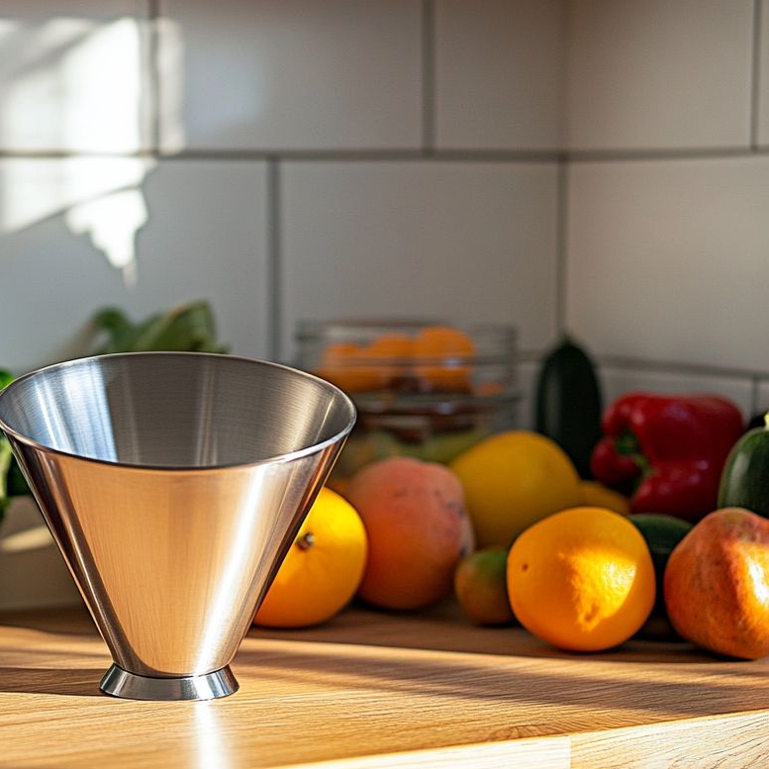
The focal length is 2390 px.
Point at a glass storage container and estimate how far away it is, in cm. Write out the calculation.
Location: (413, 384)
Edges: (296, 362), (518, 397)
Apparent span = √((518 − 296)² + (397 − 362)²) = 225 px
Physical span ≈ 12.9 cm
Depth = focal length × physical span / apparent span = 2390 × 12.9 / 225 = 137.0 cm
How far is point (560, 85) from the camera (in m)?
1.522
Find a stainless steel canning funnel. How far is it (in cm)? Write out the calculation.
Location: (174, 497)
Edges: (171, 699), (174, 352)
Apparent span = √((174 − 171)² + (699 − 352)²) = 347 px
Physical span ≈ 15.7 cm
Depth = focal length × physical span / apparent span = 2390 × 15.7 / 347 = 108.1 cm
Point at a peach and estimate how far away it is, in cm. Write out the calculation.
Location: (410, 530)
Edges: (407, 457), (413, 608)
Apparent span = √((413 − 407)² + (608 − 457)²) = 151 px
Physical span ≈ 7.9 cm
Depth = focal length × physical span / apparent span = 2390 × 7.9 / 151 = 125.0 cm
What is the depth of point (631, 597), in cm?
115.4
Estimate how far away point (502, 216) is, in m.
1.515
